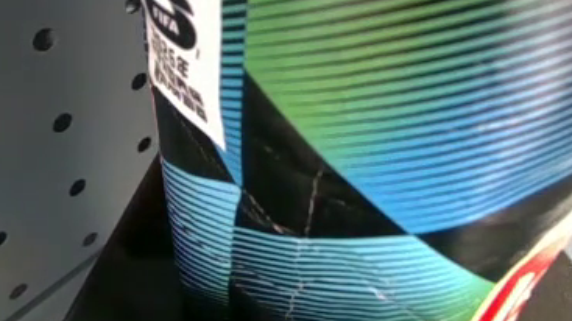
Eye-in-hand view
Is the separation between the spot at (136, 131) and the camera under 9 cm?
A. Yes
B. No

B. No

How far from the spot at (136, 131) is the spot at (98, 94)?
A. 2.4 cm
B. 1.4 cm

A. 2.4 cm

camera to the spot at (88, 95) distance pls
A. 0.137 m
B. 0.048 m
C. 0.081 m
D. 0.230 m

A. 0.137 m

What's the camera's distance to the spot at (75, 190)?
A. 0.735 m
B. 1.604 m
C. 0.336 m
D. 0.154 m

D. 0.154 m

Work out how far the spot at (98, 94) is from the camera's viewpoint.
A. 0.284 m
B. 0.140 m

B. 0.140 m

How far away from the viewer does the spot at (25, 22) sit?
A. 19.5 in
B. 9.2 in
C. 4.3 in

C. 4.3 in

